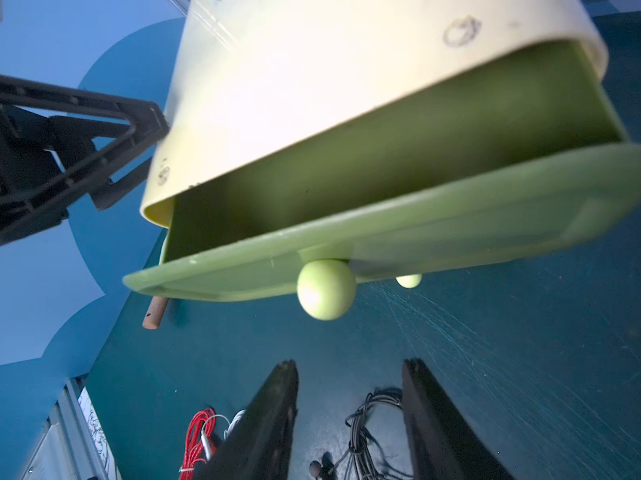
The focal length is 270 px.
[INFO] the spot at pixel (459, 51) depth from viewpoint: 71 millimetres.
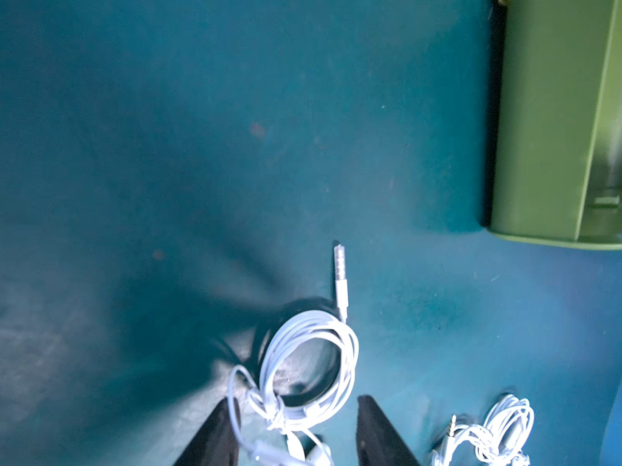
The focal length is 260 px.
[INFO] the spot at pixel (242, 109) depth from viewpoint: 95 millimetres.
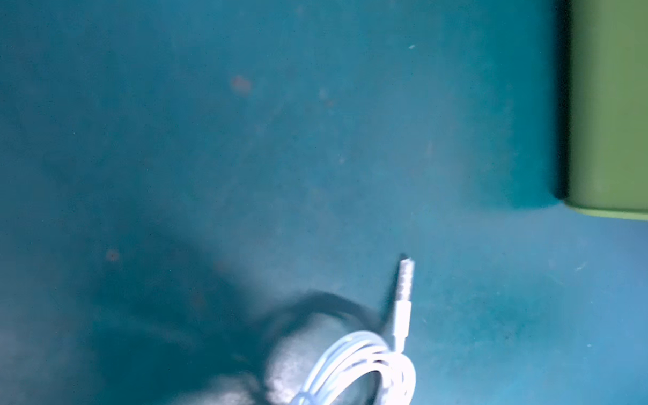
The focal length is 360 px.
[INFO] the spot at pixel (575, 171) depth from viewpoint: 165 millimetres.
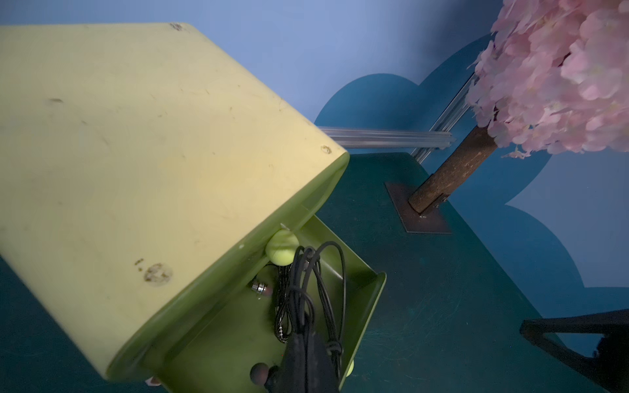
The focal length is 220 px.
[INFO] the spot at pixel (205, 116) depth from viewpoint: 148 millimetres.
